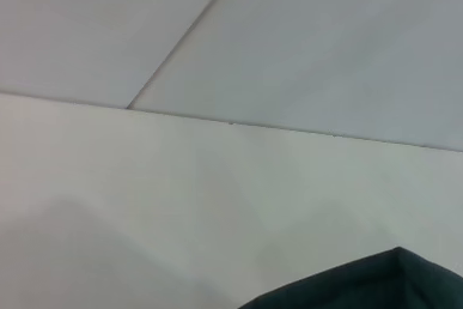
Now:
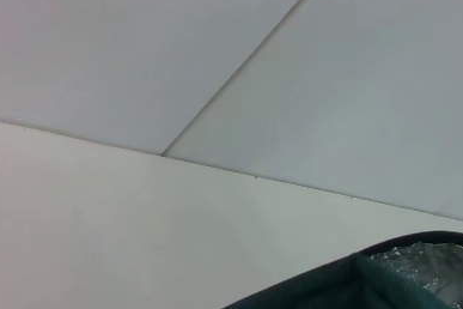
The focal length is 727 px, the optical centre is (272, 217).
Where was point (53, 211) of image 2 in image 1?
[11, 178]
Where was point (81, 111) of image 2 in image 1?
[36, 70]
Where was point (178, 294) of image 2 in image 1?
[148, 255]
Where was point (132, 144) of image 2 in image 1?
[95, 99]
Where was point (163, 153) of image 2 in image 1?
[129, 106]
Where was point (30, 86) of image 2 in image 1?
out of view
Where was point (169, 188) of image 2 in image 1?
[137, 143]
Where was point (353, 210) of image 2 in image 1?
[336, 150]
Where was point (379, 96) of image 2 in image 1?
[356, 34]
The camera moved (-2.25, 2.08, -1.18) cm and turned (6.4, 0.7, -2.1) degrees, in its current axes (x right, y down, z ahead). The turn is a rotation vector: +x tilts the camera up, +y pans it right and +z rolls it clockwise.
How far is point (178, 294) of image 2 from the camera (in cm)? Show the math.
In image 1: (148, 255)
Lens distortion: small
Without the rotation = (148, 255) rotated by (-6.4, -0.7, 2.1) degrees = (134, 333)
Parallax in x = 134 - 178 = -44 px
Pixels from centre = 134 - 272 = -138 px
Depth = (focal length × move right - pixels from centre × move ahead) / parallax = (727 × (-2.25) - (-138) × (-1.18)) / (-44) = (-1635.75 - 162.84) / (-44) = -1798.59 / (-44) = 40.9 cm
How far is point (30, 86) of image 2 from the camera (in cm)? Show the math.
In image 1: out of view, so can't triangulate
Depth by eye ≈ 38.7 cm
